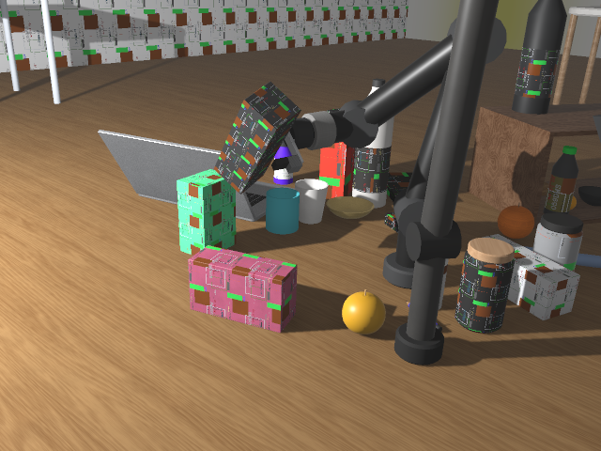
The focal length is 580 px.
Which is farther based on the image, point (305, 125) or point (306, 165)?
point (306, 165)

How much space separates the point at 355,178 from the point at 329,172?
7.2 centimetres

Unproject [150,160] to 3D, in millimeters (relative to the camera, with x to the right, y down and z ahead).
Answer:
(-341, -149, 1321)

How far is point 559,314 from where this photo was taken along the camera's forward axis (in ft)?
3.310

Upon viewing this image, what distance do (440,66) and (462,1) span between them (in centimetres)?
30.9

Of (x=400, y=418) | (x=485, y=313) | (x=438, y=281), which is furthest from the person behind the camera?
(x=485, y=313)

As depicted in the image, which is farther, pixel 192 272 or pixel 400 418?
pixel 192 272

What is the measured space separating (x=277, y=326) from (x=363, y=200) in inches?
23.25

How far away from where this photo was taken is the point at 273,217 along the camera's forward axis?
1282 millimetres

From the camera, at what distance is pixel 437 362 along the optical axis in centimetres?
87.4

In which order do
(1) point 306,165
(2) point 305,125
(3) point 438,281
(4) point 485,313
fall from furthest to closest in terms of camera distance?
(1) point 306,165 > (2) point 305,125 > (4) point 485,313 > (3) point 438,281

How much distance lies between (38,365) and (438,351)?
22.87 inches

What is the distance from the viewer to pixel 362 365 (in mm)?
861

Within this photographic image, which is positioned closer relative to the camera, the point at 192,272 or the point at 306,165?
the point at 192,272

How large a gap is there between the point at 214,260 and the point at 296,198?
37.0 centimetres

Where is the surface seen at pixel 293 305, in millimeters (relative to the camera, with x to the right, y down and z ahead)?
(-12, 134, 967)

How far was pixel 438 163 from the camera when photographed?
0.751m

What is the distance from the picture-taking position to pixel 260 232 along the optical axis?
1.297 meters

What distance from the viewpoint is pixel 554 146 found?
2104mm

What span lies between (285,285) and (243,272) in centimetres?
7.0

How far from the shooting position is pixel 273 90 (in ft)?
3.107

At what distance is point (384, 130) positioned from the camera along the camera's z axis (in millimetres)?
1386

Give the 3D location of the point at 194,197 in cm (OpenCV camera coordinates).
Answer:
(-20.5, -5.4, 112.3)
